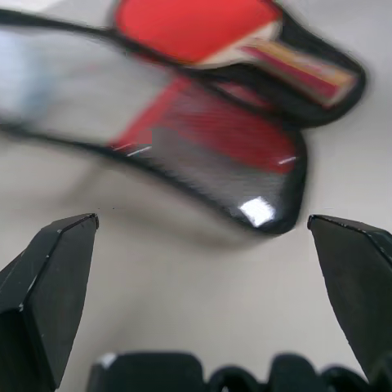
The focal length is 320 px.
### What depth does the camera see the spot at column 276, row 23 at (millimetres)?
326 millimetres.

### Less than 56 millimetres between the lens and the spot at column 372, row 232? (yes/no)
No.

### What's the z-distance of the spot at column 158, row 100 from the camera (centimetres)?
22.1 centimetres.

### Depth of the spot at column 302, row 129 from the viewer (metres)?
0.251 metres.

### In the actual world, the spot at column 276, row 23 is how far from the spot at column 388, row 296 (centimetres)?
32.5 centimetres.

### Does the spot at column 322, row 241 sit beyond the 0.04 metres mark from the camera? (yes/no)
Yes.

